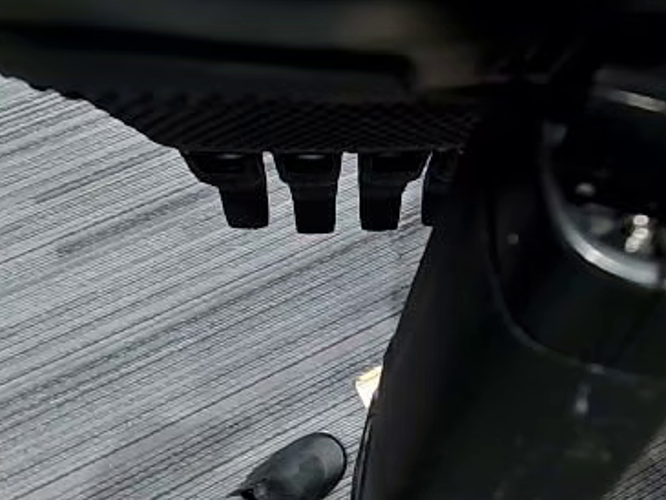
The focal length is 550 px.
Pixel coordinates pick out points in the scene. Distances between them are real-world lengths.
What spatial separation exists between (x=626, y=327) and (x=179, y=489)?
0.595 m

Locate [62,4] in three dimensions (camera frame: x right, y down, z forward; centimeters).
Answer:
(-2.3, -2.0, 5.0)

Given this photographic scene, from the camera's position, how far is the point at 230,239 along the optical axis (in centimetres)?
65.2

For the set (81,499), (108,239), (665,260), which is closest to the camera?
(665,260)

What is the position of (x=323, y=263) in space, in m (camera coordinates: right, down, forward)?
(-0.011, 0.017, 0.647)

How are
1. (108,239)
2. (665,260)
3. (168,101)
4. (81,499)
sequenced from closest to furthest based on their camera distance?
(665,260)
(168,101)
(81,499)
(108,239)

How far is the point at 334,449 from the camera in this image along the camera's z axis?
0.570m

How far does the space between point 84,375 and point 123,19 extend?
61.5 centimetres

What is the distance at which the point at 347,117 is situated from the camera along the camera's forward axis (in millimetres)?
77

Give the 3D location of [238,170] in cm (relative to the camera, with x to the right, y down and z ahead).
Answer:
(-1.9, -1.6, 11.6)

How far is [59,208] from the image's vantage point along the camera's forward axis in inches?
25.90

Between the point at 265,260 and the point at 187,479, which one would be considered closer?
the point at 187,479

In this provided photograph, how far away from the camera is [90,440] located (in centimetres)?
57.0

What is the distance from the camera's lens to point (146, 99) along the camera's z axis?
0.073 metres

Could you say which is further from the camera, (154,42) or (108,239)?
(108,239)

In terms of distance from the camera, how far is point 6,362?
594 mm

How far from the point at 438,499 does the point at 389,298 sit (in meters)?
0.577

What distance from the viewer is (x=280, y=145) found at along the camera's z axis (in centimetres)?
8.8

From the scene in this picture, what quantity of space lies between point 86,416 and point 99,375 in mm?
45

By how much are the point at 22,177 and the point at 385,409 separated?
0.711 m

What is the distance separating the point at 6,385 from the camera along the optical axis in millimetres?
586

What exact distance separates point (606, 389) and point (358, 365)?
57.2 cm

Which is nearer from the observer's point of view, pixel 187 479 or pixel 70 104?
pixel 187 479
